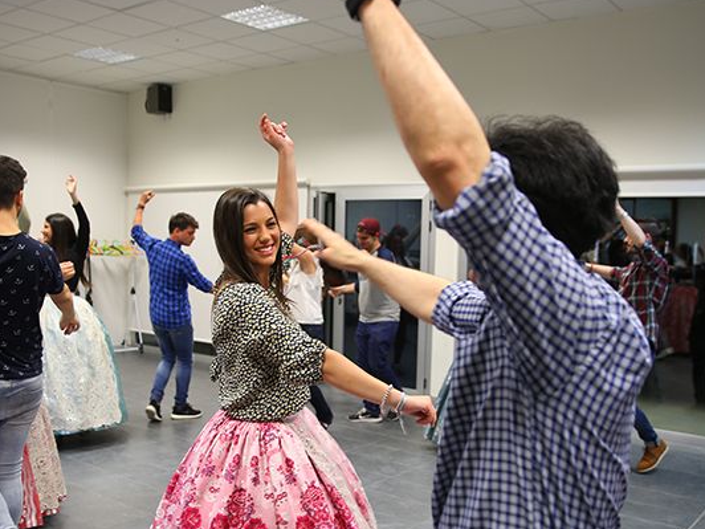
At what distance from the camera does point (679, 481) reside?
15.6ft

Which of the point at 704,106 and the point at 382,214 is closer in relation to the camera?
the point at 704,106

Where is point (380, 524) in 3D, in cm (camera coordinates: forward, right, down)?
(374, 14, 133)

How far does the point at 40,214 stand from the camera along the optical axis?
904 centimetres

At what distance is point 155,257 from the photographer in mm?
5675

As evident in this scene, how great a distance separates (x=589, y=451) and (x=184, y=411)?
5.28 meters

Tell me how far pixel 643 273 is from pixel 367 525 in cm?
305

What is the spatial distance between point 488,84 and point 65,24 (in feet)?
13.0

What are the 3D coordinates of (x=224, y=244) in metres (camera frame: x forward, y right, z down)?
(2.20, -0.39, -0.06)

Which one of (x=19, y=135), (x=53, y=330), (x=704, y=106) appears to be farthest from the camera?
(x=19, y=135)

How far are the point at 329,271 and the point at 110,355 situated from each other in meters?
2.25

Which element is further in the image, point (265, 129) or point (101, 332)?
point (101, 332)

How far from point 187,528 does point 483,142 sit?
1.58 metres

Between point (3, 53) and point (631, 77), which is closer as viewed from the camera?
point (631, 77)

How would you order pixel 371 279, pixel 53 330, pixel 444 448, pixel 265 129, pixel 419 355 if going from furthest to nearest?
pixel 419 355
pixel 53 330
pixel 265 129
pixel 371 279
pixel 444 448

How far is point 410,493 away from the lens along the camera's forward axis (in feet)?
13.9

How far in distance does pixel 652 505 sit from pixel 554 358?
390 centimetres

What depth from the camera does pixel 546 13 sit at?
639 centimetres

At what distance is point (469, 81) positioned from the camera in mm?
7078

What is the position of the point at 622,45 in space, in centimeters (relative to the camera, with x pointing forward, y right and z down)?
(634, 222, -181)

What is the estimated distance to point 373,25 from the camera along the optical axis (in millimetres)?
825

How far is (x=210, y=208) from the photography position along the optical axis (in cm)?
909

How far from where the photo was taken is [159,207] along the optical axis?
966 centimetres
